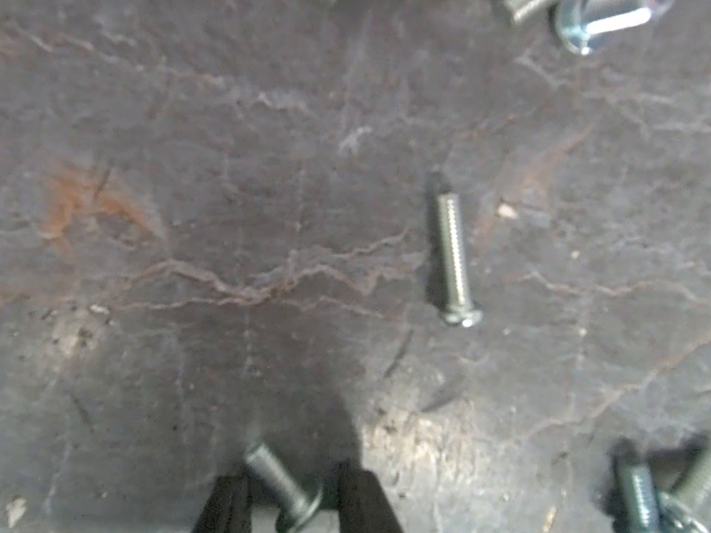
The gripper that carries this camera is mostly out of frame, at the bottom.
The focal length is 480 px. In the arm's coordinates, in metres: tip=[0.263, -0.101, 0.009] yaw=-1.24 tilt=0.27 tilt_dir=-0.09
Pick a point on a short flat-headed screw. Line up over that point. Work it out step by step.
Short flat-headed screw: at (297, 500)
Spot straight below the gripper: (285, 500)
Error right in the picture ≈ 0.002 m
Error up in the picture ≈ 0.000 m
Picture right, in the arm's axes = (cos(yaw), sin(yaw)) = (cos(-1.24), sin(-1.24)) = (0.325, -0.946)
Picture up, in the arm's axes = (-sin(yaw), cos(yaw)) = (0.946, 0.325)
Move = error right × picture right + error up × picture up = 0.002 × (0.325, -0.946) + 0.000 × (0.946, 0.325) = (0.001, -0.002) m
Target = tip + move = (0.263, -0.101) + (0.001, -0.002) = (0.264, -0.103) m
Length of the move = √(0.001² + (-0.002)²) = 0.002 m
Lined up already (within 0.02 m)? 0.002 < 0.02, so yes
